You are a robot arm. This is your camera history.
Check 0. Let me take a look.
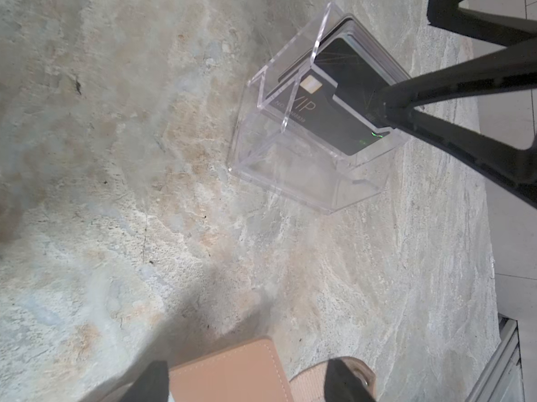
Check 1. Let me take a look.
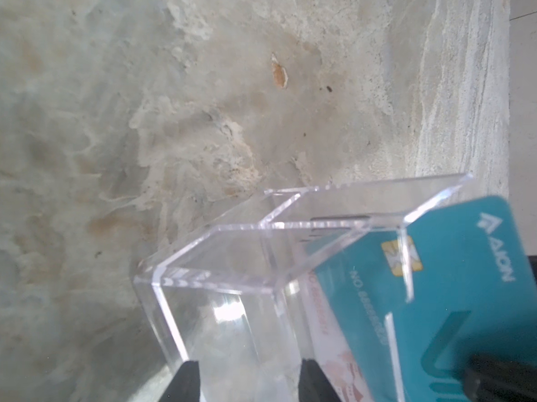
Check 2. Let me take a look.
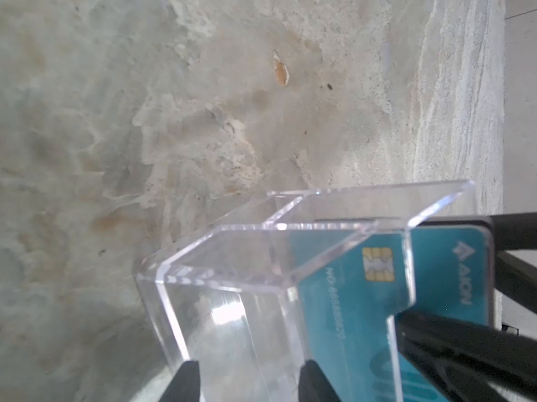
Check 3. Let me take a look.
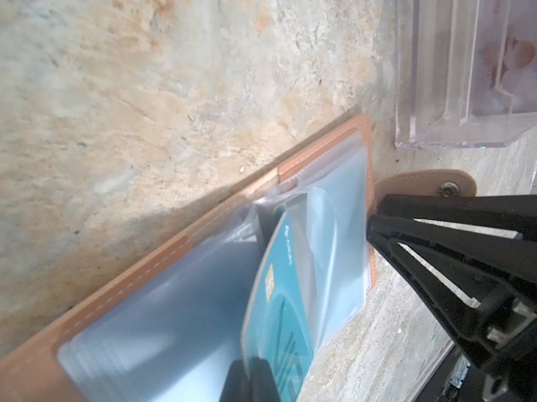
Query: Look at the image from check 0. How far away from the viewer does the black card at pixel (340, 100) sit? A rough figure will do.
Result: I'd say 178 mm.
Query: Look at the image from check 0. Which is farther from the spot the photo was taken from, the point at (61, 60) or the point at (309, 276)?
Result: The point at (309, 276) is the farther one.
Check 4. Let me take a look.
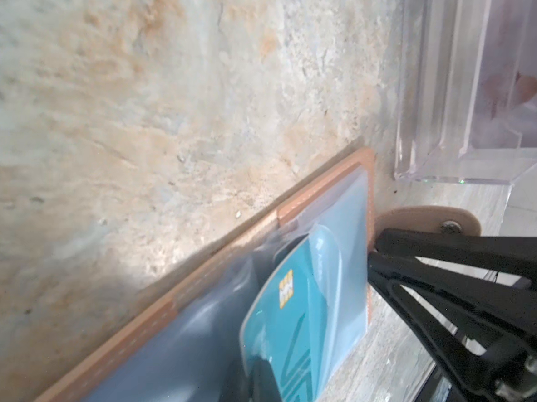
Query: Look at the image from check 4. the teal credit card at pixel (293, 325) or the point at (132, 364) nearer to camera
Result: the point at (132, 364)
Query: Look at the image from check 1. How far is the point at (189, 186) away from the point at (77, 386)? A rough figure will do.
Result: Just about 60 mm.
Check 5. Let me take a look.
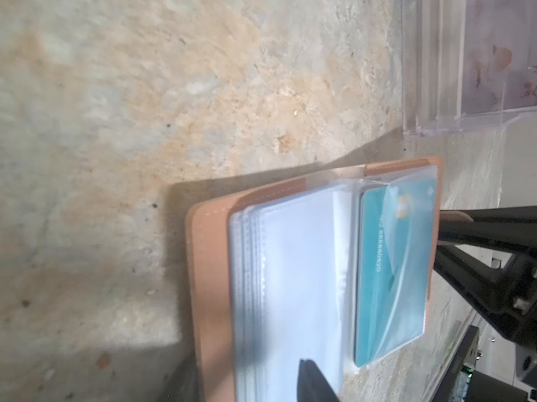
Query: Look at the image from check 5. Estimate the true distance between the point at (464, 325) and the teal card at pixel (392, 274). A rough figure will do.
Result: Somewhere around 372 mm.
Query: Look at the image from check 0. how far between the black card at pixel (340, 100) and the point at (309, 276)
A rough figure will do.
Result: Somewhere around 124 mm.
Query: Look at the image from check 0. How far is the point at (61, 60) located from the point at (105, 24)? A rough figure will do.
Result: Roughly 28 mm.
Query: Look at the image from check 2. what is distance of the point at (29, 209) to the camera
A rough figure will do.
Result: That's 68 mm.
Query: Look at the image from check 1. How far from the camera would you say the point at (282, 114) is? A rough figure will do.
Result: The depth is 122 mm.
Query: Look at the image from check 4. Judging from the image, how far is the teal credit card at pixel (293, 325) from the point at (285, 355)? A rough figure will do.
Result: Just about 11 mm.
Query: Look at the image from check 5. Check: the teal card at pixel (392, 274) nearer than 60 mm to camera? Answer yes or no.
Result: no
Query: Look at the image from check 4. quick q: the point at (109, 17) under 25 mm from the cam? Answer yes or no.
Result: no
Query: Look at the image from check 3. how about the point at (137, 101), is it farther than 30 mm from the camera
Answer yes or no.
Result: yes
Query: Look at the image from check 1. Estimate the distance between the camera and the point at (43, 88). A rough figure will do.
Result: The camera is 70 mm from the point at (43, 88).
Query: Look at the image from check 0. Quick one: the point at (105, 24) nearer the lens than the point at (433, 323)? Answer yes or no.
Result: yes
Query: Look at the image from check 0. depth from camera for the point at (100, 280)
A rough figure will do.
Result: Approximately 143 mm.
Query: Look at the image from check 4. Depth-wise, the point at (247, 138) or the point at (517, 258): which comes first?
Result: Looks like the point at (247, 138).
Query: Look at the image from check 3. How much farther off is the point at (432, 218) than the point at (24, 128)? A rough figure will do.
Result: Something like 100 mm.
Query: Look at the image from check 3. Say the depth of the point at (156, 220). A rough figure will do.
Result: The point at (156, 220) sits about 88 mm away.
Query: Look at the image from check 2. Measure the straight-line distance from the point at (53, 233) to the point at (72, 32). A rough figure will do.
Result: roughly 47 mm
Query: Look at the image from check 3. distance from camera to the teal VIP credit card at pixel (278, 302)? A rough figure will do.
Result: About 112 mm from the camera.
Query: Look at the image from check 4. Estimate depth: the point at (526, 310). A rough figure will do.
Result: The camera is 125 mm from the point at (526, 310).
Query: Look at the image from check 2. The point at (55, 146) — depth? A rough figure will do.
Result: Looks like 71 mm.
